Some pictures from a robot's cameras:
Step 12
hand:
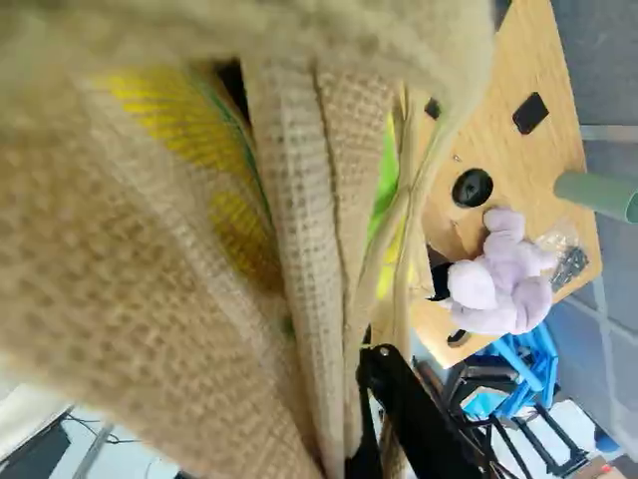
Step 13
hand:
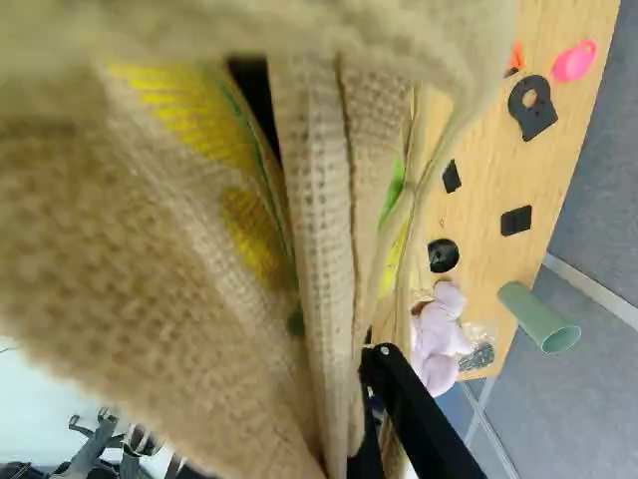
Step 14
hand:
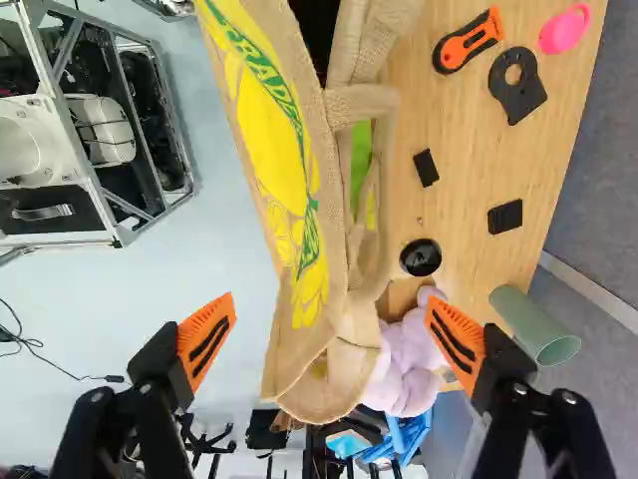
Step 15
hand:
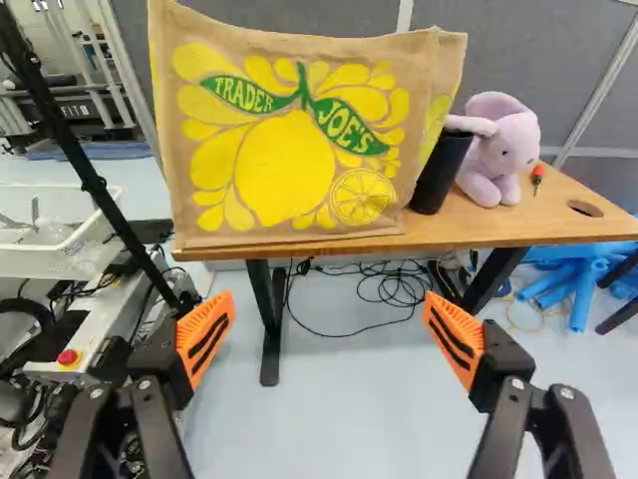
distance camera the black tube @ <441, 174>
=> About 470 mm
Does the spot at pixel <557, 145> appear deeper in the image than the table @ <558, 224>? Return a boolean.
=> True
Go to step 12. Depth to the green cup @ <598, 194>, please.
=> About 489 mm
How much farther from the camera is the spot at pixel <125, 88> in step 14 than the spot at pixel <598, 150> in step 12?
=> 128 mm
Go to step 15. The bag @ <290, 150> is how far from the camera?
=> About 417 mm
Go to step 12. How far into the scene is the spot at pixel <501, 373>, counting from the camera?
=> About 1332 mm
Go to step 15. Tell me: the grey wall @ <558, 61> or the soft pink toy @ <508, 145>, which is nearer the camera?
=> The soft pink toy
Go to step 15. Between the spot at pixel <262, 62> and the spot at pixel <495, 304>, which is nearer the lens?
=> The spot at pixel <262, 62>
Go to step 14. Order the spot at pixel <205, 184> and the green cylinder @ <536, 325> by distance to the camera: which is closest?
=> The green cylinder @ <536, 325>
